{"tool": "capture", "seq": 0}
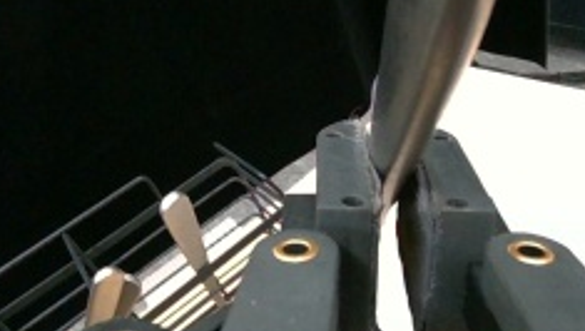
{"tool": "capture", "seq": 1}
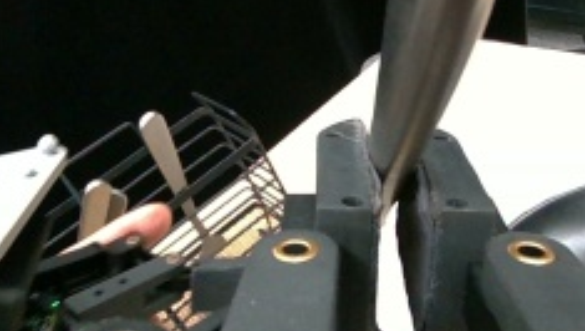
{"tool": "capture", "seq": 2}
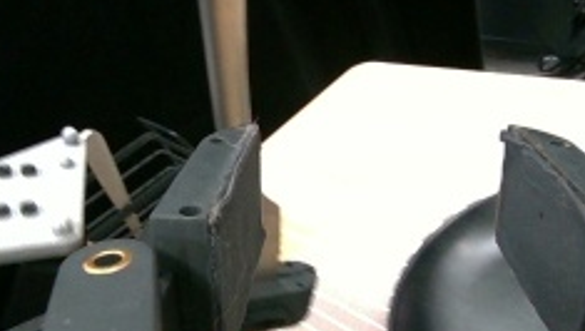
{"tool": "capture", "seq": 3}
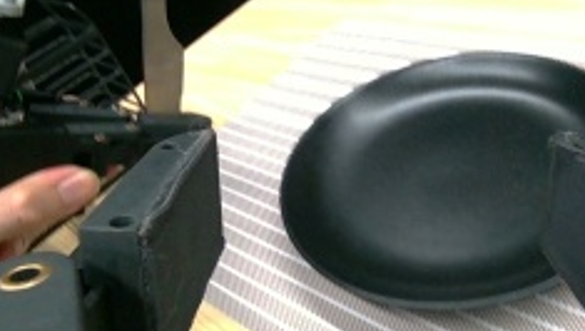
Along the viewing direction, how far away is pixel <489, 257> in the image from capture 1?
Approximately 0.070 m.

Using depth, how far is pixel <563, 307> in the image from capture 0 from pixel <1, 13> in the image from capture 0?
Straight line: 1.031 m.

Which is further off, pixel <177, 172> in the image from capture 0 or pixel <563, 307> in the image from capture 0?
It would be pixel <177, 172> in the image from capture 0.

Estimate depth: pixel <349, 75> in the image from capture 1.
That's 1.497 m.

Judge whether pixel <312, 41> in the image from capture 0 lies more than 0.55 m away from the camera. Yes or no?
yes

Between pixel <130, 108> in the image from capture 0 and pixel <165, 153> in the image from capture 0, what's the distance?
0.128 m

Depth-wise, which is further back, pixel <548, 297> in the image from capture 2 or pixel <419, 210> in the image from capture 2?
Pixel <419, 210> in the image from capture 2.

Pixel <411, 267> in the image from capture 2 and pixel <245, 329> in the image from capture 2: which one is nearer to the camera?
Pixel <245, 329> in the image from capture 2 sits closer.

